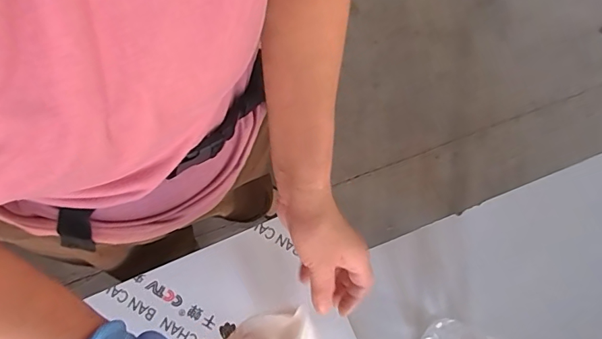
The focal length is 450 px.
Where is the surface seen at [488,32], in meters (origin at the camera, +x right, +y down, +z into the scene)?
(0.697, -0.504, 1.707)

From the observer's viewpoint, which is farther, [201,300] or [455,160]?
[455,160]

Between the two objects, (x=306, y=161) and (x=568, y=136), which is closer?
(x=306, y=161)

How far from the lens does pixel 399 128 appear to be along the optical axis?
5.458 ft

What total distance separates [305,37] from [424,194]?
1262 mm

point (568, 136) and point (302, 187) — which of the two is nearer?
point (302, 187)

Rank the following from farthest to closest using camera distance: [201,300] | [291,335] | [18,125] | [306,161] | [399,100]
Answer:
[399,100] > [201,300] > [291,335] > [306,161] > [18,125]

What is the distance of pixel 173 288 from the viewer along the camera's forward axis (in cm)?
55.5

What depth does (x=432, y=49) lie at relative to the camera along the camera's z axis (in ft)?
5.741

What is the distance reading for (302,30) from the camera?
36.8 centimetres

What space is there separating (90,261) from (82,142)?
338 mm

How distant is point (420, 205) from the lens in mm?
1535

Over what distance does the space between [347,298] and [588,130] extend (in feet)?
4.889

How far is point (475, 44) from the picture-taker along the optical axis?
1694 millimetres

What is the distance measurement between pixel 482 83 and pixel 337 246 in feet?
4.704

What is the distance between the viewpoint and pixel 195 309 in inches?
21.56

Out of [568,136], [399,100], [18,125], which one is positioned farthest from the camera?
[399,100]

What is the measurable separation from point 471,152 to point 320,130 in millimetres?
1279

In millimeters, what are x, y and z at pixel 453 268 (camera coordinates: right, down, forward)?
(204, 132, 590)

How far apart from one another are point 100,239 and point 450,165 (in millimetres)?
1311

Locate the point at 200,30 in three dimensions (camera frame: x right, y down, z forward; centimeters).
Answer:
(-5.3, -7.4, 24.5)

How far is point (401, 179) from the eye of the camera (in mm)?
1589

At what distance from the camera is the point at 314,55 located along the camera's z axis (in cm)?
36.9
